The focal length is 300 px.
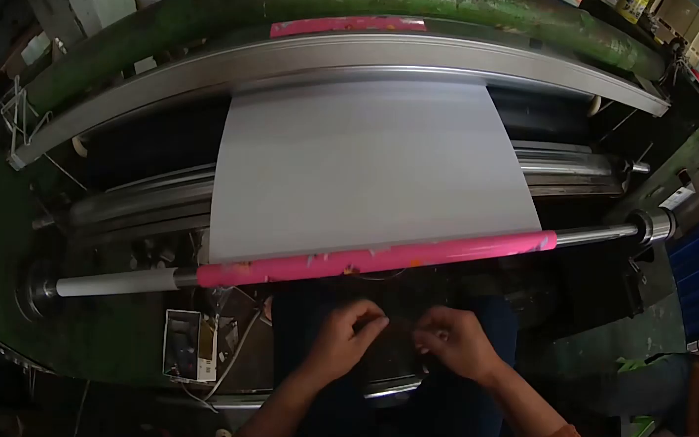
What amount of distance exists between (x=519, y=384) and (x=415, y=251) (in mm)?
210

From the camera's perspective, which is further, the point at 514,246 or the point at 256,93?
the point at 256,93

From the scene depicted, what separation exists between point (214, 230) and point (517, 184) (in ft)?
1.447

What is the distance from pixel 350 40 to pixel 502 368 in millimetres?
631

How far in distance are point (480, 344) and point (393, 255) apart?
0.149m

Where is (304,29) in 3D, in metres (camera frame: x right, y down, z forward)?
(-0.155, -0.573, 0.784)

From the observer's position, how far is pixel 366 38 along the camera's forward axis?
0.555 m

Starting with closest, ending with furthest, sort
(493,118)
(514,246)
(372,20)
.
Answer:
(514,246) < (493,118) < (372,20)

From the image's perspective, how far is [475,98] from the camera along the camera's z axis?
48.9 centimetres

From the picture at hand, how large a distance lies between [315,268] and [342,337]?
0.089 meters

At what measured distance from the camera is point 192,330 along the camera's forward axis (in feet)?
2.580

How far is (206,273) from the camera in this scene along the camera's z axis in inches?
13.08

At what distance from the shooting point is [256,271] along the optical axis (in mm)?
335

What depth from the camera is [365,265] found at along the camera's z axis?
0.337 meters

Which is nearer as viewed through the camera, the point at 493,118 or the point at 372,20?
the point at 493,118

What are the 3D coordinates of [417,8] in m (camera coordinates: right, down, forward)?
(0.070, -0.252, 0.289)

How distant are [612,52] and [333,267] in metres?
0.545

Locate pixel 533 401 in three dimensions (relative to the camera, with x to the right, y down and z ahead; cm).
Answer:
(21.2, 21.5, 25.9)

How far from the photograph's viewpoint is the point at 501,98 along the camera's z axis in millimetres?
500

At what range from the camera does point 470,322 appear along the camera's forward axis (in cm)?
32.3

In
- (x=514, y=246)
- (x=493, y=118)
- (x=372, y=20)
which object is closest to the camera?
(x=514, y=246)

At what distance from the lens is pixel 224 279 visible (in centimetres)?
33.1
